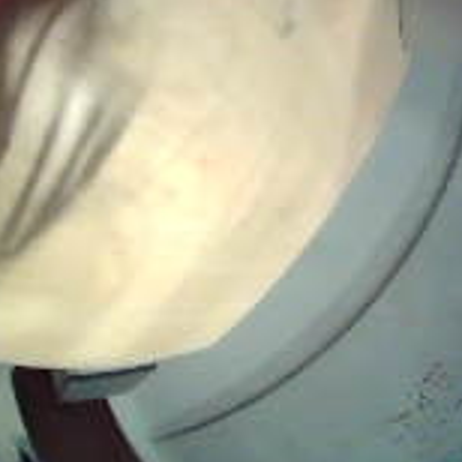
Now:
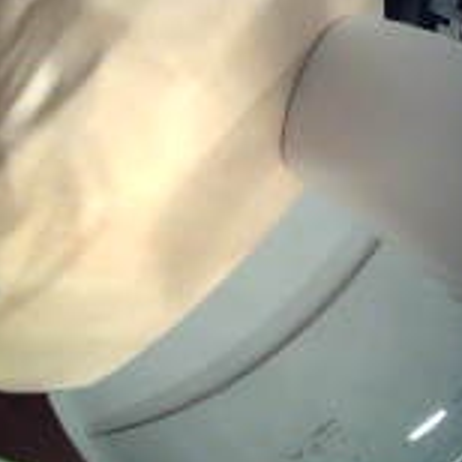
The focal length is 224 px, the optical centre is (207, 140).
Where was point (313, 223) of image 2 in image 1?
[391, 163]
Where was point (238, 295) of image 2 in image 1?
[330, 248]
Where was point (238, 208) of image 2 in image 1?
[387, 51]
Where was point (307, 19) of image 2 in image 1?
out of view
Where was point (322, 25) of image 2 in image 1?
out of view
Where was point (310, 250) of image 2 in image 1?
[393, 189]
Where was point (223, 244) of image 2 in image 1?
[378, 91]
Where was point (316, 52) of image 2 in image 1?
out of view
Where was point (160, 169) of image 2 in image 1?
out of view
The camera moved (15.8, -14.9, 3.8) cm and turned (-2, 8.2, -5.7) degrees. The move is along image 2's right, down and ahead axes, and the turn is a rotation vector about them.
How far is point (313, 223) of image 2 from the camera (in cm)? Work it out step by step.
In image 1: (391, 163)
Lens distortion: too large to triangulate
Depth ≈ 62.5 cm
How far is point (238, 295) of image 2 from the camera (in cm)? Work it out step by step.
In image 1: (330, 248)
Lens distortion: too large to triangulate
Depth ≈ 62.6 cm
